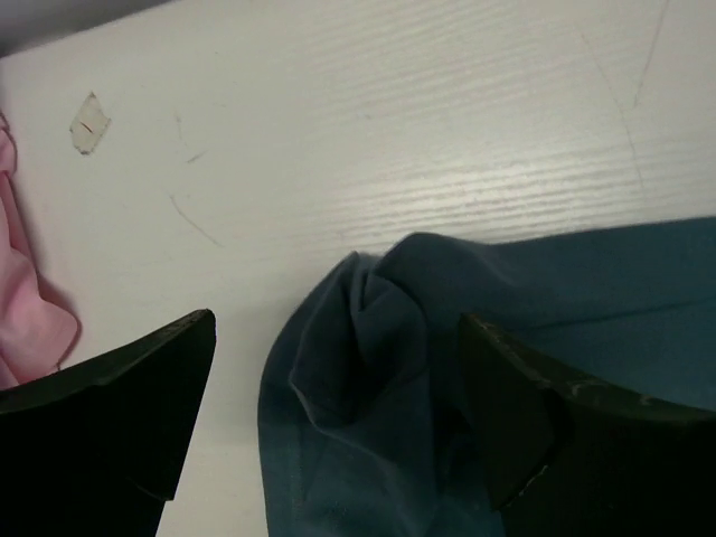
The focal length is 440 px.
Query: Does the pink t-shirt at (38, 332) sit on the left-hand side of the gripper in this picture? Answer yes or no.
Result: Yes.
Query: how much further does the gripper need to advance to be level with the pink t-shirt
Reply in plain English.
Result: It's 4 cm.
